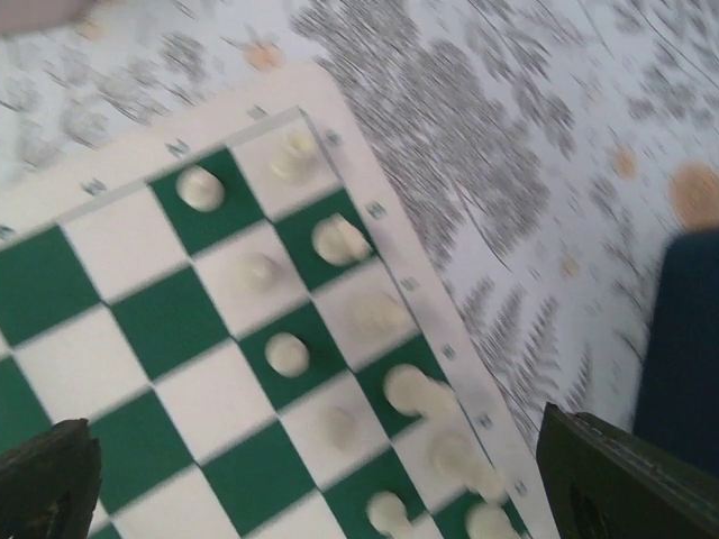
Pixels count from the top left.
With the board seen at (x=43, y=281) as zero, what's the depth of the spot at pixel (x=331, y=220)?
My estimate is 3.8 centimeters.

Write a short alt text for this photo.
A robot gripper hovers over a chessboard with pale pieces set up along one side, on a surface with a leafy print.

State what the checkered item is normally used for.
It is used for playing board games such as chess.

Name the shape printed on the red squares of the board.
The board has no red squares; its squares are green and white.

